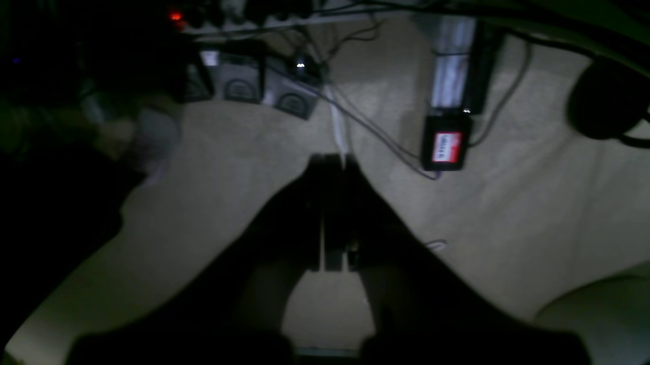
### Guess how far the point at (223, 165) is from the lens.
52.8 centimeters

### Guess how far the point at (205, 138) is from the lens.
50.2 centimeters

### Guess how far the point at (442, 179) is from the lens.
49.6 centimeters

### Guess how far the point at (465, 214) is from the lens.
52.6 centimeters

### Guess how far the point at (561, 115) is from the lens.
41.4 centimeters

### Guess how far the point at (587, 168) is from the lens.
45.1 centimeters

